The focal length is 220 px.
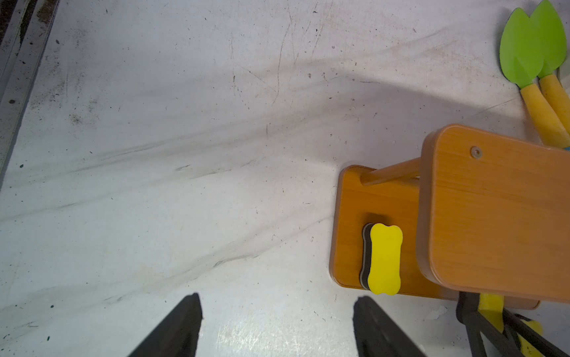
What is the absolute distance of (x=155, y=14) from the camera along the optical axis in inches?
10.56

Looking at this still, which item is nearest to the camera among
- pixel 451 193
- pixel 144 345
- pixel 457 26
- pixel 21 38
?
pixel 144 345

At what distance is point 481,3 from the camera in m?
0.364

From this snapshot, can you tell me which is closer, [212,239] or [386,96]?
[212,239]

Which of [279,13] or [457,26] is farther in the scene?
[457,26]

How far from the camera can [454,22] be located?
34.9cm

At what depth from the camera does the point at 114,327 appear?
0.718ft

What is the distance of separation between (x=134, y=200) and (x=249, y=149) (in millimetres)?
135

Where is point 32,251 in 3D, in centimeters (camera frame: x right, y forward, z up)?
(-25.1, 21.5, -6.8)

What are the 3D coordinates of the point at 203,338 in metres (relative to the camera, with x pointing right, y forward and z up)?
(-0.086, 0.232, -0.159)

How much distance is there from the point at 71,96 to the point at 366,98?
35.0cm

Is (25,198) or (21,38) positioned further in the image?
(21,38)

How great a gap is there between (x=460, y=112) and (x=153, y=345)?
41.9cm

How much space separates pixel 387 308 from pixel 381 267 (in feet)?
0.213

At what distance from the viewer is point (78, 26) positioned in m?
0.251

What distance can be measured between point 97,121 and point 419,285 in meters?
0.414

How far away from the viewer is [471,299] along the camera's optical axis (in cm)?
23.2

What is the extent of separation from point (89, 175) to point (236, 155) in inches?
6.10

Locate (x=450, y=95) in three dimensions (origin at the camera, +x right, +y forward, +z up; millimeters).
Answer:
(241, 331, 113)

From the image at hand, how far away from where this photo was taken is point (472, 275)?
0.446 feet

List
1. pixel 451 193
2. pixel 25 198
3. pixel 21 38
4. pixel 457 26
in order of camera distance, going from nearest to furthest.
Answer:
pixel 451 193
pixel 25 198
pixel 21 38
pixel 457 26

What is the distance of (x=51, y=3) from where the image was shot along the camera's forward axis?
26.0 cm

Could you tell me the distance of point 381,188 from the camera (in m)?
0.281
